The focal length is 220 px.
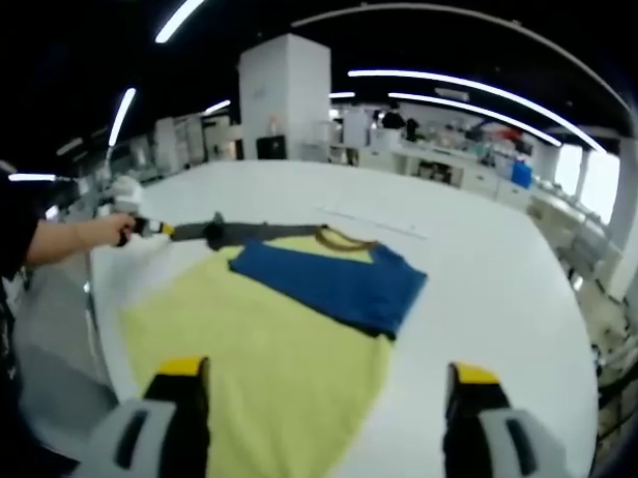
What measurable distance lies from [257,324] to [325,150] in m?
3.159

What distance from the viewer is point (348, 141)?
236.6cm

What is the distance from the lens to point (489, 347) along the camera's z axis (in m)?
0.195

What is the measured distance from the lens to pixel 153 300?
0.283m

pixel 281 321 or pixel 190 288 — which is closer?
pixel 281 321

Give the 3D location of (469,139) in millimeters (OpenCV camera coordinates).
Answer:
(3847, -2741, 4249)

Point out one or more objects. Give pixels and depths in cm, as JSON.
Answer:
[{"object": "brown collar", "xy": [342, 240], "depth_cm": 42.5}]

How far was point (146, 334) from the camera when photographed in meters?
0.220

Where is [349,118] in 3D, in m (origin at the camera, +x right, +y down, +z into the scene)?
(0.339, -1.402, 2.224)

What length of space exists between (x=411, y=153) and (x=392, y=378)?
95.73 inches

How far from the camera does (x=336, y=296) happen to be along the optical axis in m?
0.291

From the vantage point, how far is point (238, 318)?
26.1 centimetres

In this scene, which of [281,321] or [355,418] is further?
[281,321]

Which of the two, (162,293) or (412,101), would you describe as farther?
(412,101)

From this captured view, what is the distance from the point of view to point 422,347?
0.215 meters

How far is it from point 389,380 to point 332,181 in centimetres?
77.0

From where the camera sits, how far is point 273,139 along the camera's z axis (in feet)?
8.246

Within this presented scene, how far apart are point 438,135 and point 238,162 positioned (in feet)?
17.190
